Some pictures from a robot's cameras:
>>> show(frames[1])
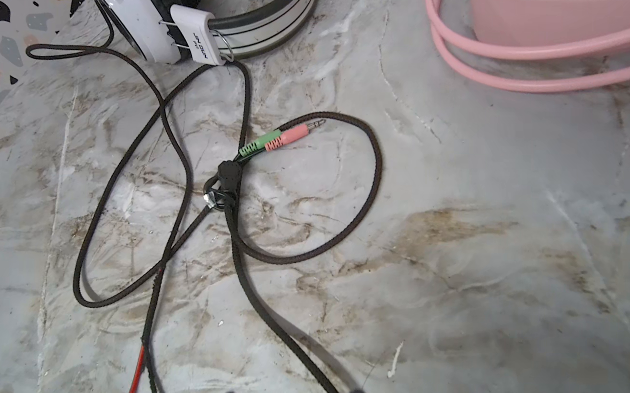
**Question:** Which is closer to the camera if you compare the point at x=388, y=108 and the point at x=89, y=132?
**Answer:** The point at x=388, y=108 is the nearer one.

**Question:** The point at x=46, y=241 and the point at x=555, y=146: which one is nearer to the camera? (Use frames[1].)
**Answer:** I'd say the point at x=555, y=146.

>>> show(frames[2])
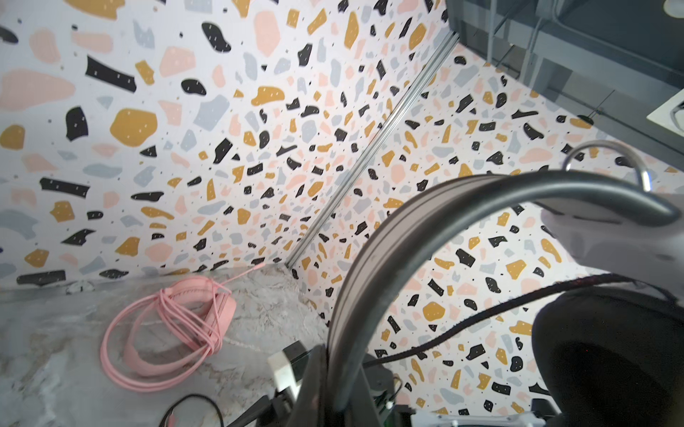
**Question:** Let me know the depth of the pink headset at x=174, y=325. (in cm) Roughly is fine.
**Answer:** Its depth is about 52 cm.

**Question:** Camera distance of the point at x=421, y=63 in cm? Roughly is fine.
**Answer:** The depth is 76 cm.

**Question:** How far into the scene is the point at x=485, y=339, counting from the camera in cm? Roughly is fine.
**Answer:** About 70 cm from the camera.

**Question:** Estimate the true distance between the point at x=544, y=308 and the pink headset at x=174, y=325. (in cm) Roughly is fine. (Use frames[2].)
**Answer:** Somewhere around 63 cm.

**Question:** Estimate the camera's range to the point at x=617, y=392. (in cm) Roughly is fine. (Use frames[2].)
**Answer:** 13 cm or so.

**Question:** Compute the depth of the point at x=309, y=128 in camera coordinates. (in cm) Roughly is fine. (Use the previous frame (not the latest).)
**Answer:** Estimated at 25 cm.

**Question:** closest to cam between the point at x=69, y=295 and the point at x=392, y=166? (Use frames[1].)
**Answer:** The point at x=392, y=166 is the nearer one.

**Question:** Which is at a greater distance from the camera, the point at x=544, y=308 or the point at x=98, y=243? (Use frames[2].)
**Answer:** The point at x=98, y=243 is the farther one.

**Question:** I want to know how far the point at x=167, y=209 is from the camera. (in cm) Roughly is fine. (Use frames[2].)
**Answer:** Estimated at 52 cm.

